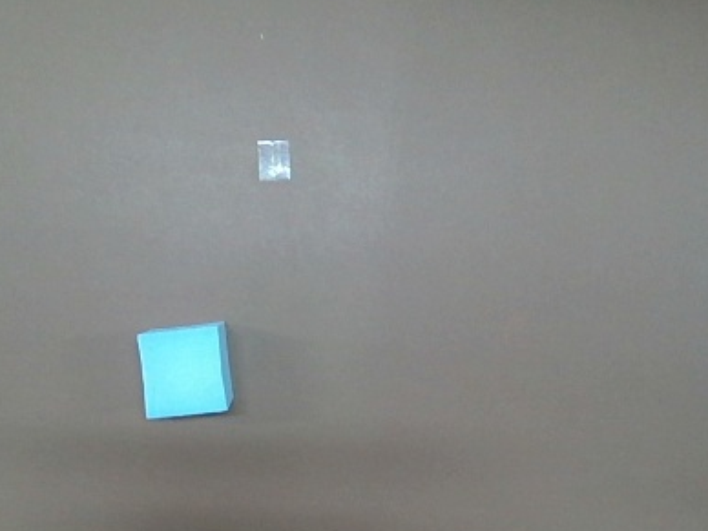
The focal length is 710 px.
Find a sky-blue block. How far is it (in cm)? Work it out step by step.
Location: (183, 358)
Opposite edges: (181, 328), (190, 415)
Span in pixels = √((190 - 181)² + (415 - 328)²) = 87 px
True span ≈ 6.3 cm
Distance from the camera = focal length × true span / span in pixels = 710 × 6.3 / 87 = 51.4 cm
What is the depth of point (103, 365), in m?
0.562
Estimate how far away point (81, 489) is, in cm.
57.2
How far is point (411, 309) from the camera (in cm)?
56.0
